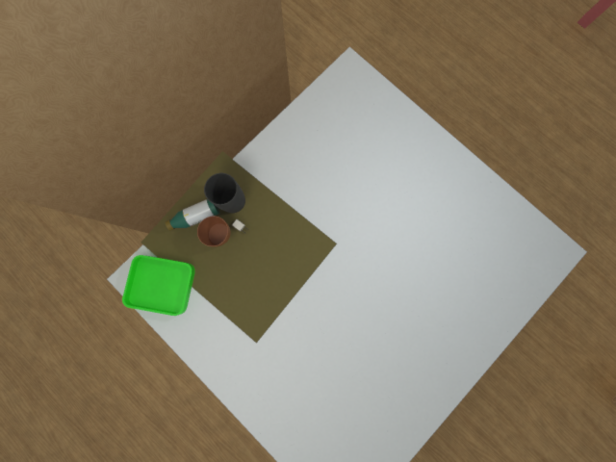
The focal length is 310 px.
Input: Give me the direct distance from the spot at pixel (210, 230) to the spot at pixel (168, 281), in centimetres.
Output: About 18.9 centimeters
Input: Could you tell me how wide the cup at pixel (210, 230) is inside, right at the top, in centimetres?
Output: About 8.2 centimeters
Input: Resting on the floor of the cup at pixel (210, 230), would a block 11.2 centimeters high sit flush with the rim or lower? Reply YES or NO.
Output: NO
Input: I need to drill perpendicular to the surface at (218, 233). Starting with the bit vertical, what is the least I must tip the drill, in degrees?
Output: About 0°
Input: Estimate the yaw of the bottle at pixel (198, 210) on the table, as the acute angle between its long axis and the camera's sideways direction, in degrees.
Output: About 24°
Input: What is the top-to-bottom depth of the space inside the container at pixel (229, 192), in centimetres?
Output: About 13.0 centimeters
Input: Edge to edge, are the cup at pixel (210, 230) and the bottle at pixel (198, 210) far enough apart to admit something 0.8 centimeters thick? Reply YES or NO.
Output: YES
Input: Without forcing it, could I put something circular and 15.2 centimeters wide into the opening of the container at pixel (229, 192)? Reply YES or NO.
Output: NO
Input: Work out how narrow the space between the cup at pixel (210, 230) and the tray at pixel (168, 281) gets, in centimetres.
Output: About 8.0 centimeters
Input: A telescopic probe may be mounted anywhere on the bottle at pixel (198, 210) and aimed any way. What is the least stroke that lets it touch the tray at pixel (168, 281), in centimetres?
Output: About 8.3 centimeters
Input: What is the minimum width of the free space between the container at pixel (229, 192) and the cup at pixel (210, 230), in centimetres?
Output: About 2.3 centimeters
